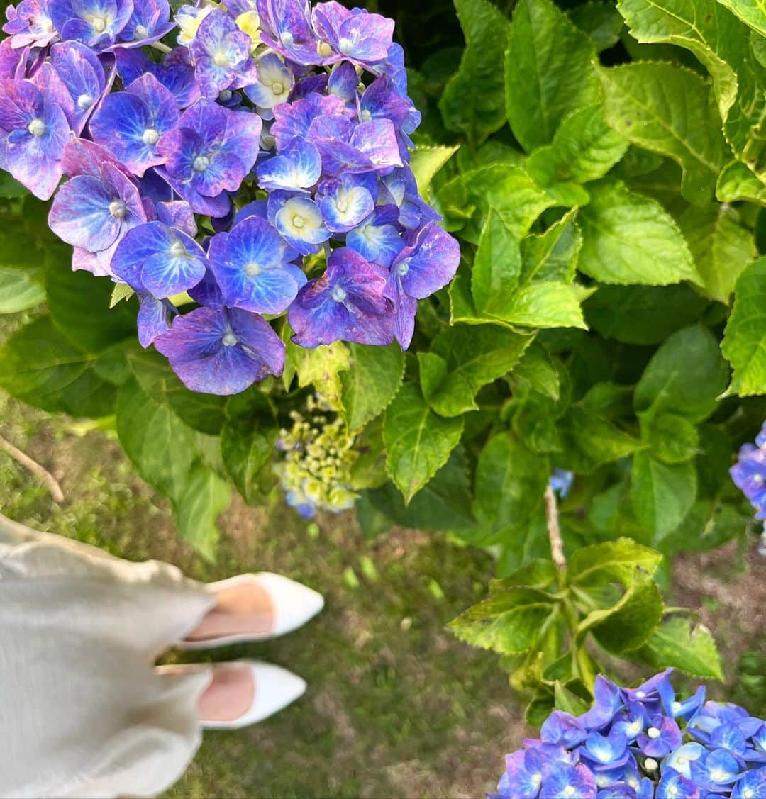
greater camera distance (the hydrangea bloom cluster located at (316, 461), the green leaf located at (669, 120)): The hydrangea bloom cluster
Distance (the green leaf located at (669, 120), the hydrangea bloom cluster located at (316, 461)): 32.4 centimeters
estimated width of the thin branch located at (554, 529): 0.9 centimeters
the hydrangea bloom cluster located at (316, 461) width (real): 5.8 centimeters
